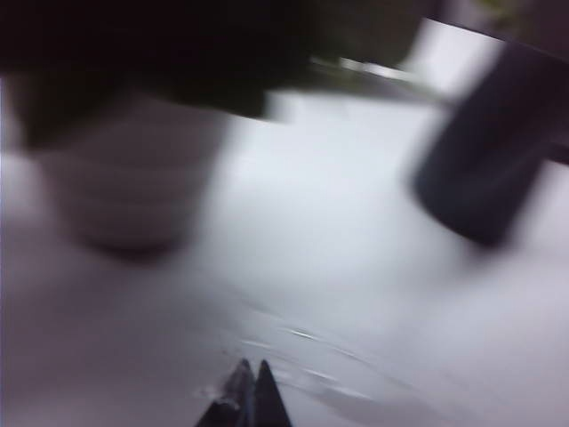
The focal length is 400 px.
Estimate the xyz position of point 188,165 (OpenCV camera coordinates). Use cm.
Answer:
(-5.7, -2.7, 22.3)

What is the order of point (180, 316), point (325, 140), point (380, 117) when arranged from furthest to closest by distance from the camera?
1. point (380, 117)
2. point (325, 140)
3. point (180, 316)

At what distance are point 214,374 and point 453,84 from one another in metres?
0.85

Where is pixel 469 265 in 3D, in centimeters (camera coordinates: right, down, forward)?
(16.5, 4.7, 37.6)

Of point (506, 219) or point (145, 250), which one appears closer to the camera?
point (145, 250)

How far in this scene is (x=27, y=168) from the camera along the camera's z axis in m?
0.31

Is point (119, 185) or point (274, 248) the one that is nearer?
point (119, 185)

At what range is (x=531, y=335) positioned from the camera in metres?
0.32

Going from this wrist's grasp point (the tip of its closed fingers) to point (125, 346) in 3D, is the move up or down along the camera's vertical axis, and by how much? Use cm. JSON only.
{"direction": "down", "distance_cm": 3.4}

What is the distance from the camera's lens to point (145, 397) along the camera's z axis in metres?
0.20

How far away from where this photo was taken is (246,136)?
443 millimetres

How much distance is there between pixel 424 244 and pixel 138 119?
286 millimetres

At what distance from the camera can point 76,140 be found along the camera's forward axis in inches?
7.73

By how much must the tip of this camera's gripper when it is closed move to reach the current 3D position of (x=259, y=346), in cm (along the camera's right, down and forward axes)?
(-1.1, 4.2, 15.1)

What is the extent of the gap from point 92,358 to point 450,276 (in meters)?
0.28

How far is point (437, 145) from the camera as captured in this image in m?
0.43

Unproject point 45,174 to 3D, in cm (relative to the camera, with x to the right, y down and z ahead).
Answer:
(-13.8, -2.2, 22.7)

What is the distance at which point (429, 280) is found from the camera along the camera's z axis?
1.121 feet

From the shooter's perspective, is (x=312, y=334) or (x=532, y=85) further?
(x=532, y=85)

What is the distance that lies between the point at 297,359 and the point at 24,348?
0.15 metres

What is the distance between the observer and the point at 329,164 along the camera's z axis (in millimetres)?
448

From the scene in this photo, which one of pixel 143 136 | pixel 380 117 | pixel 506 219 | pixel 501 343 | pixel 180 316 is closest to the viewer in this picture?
pixel 143 136

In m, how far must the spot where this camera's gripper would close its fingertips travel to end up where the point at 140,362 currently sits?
0.15

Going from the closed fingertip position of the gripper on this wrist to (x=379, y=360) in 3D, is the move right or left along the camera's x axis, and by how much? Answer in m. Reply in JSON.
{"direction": "right", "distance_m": 0.066}

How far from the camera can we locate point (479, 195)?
1.311 ft

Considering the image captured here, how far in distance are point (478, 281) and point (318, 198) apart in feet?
0.53

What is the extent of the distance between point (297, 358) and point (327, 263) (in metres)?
0.09
